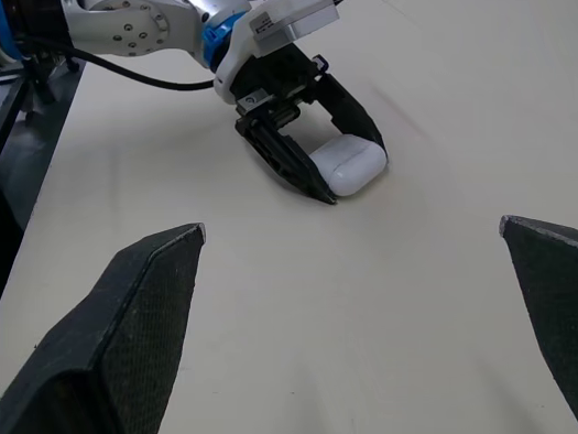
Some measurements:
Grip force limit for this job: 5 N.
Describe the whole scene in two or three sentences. A pale, mostly bare surface fills most of the view, with the dark fingers of the camera's own gripper at the left and right edges. Near the top, a white robot arm with blue bands reaches in and grips a smooth, rounded white object in its black gripper.
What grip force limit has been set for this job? The grip force limit is 5 N.
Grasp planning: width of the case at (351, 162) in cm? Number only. 4.9
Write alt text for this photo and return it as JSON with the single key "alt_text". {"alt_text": "View between two dark gripper fingers of a pale surface, where another robot arm holds a rounded white object in its black gripper."}
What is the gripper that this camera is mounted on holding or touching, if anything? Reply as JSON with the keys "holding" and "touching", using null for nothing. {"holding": null, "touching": null}
